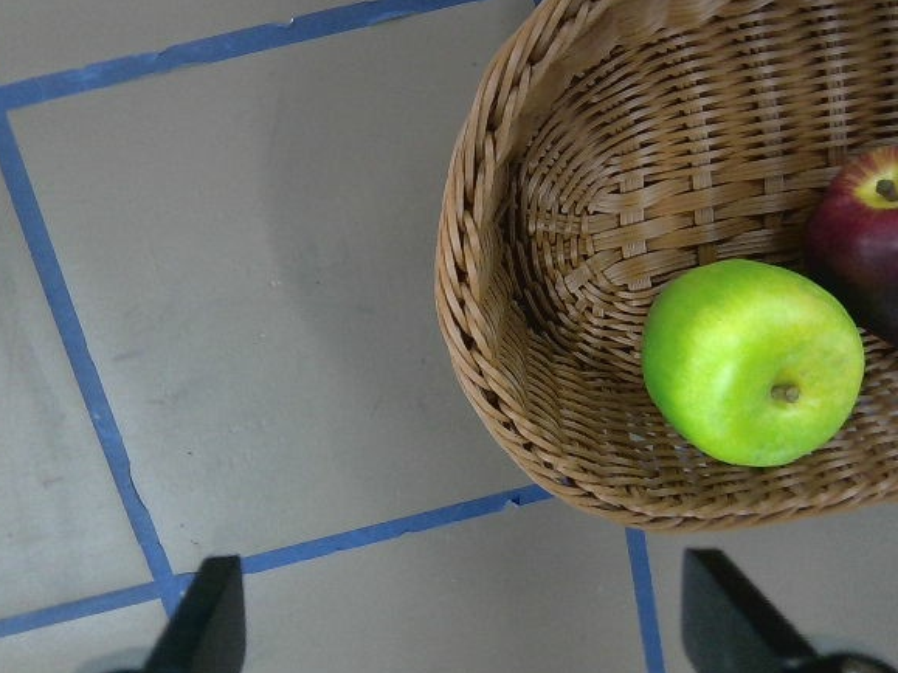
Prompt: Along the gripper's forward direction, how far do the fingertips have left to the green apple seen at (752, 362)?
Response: 11.6cm

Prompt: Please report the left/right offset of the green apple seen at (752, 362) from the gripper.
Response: 11.9cm right

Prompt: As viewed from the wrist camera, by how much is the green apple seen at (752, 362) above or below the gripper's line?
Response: 2.5cm up

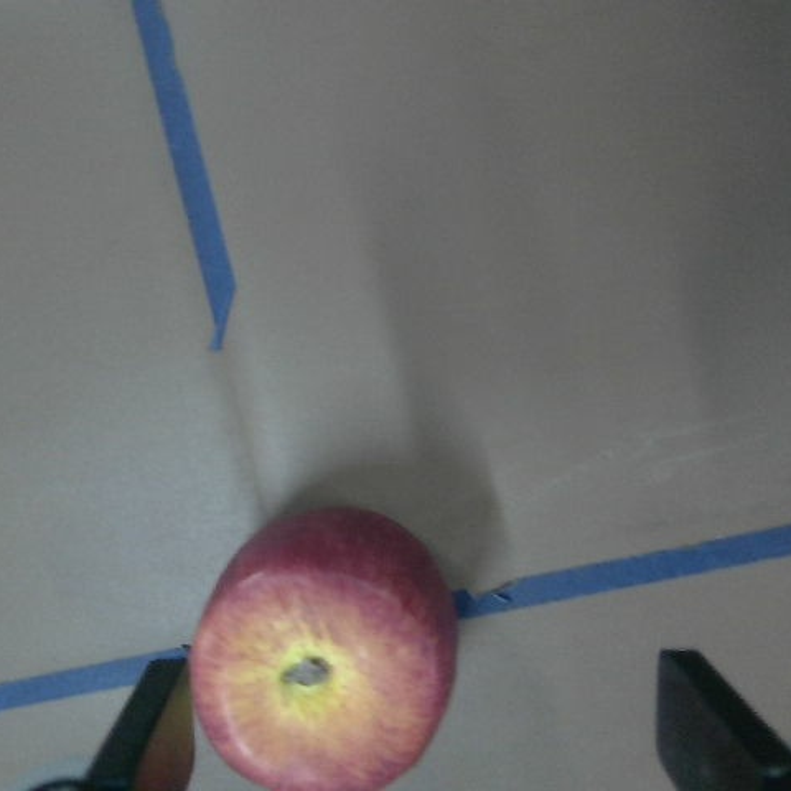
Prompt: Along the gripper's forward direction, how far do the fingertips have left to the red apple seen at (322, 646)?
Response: 3.3cm

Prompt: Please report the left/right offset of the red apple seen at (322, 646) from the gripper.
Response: 2.2cm left

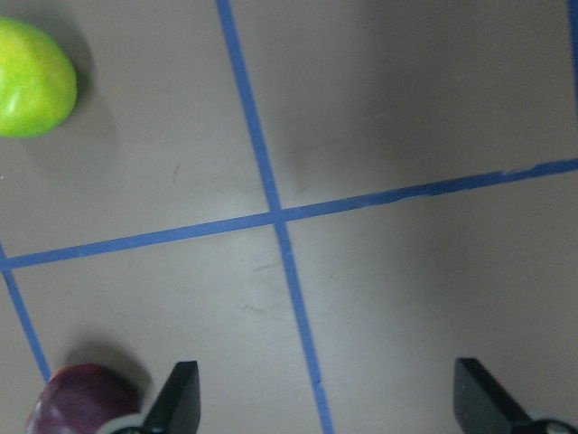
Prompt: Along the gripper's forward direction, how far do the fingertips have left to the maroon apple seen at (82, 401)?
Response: 15.2cm

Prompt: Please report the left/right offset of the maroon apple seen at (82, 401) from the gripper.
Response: 17.6cm left

